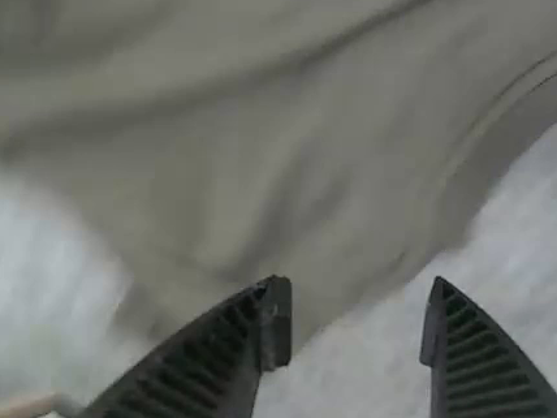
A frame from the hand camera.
[INFO] pixel (103, 74) camera range: 23.1 centimetres
[INFO] pixel (164, 209) z-depth: 24.8 centimetres
[INFO] viewer distance to pixel (43, 405): 27.6 centimetres
[INFO] viewer distance to pixel (372, 103): 23.5 centimetres
[INFO] pixel (68, 112) distance from lens: 23.6 centimetres
